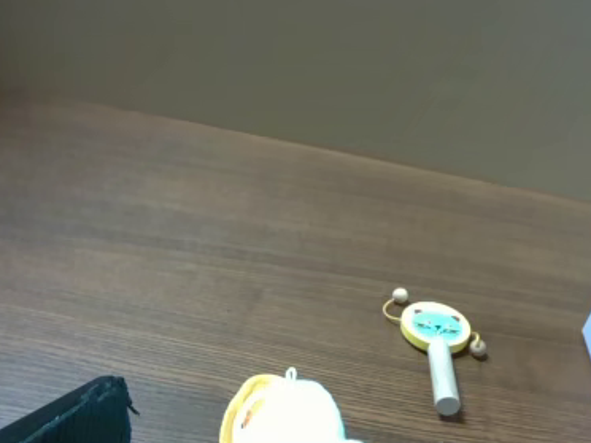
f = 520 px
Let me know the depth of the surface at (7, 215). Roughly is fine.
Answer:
Roughly 17 inches.
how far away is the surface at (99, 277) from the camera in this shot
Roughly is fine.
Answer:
Maybe 15 inches.
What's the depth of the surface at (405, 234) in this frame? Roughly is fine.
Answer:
Around 19 inches.
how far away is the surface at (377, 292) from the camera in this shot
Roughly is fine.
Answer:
Roughly 16 inches.
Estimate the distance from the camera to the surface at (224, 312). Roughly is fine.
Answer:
The depth is 14 inches.
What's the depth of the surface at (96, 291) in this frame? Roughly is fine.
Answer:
Roughly 15 inches from the viewpoint.
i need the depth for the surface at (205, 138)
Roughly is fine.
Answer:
Estimated at 24 inches.
